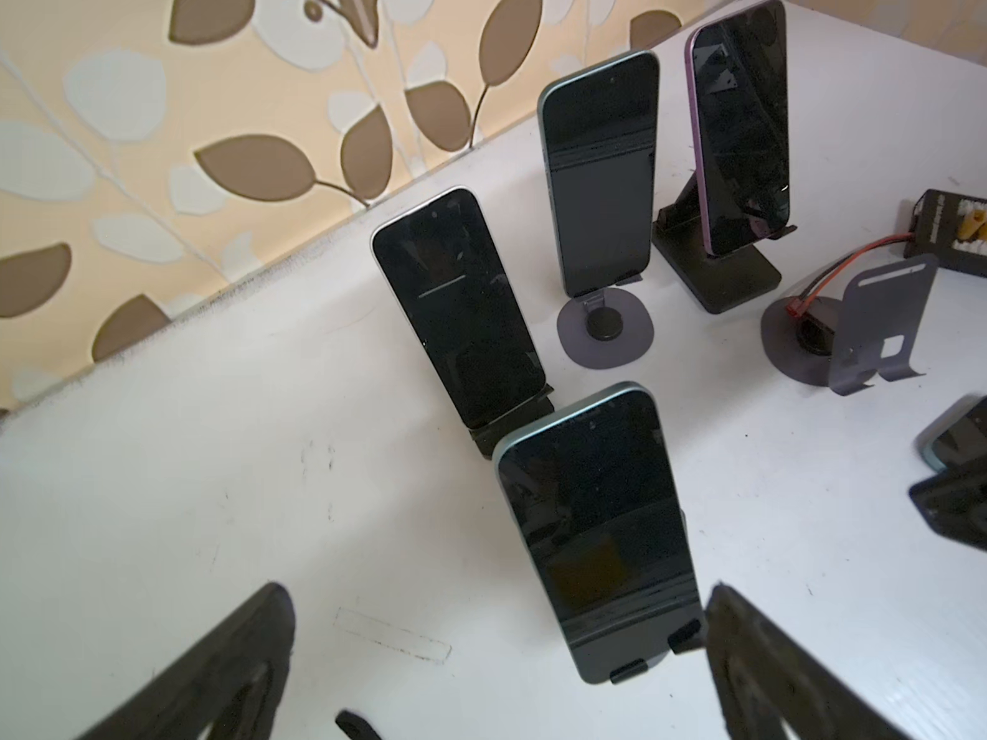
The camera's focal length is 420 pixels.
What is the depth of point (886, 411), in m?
0.30
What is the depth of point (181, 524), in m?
0.36
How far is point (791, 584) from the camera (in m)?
0.27
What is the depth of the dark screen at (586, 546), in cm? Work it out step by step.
Real size ~ 7.0 cm
Opposite edges: (535, 568), (679, 507)
Size in pixels = sqrt((679 - 535)**2 + (568 - 507)**2) = 156 px
Distance = focal length * real size / size in pixels = 420 * 7.0 / 156 = 18.8 cm
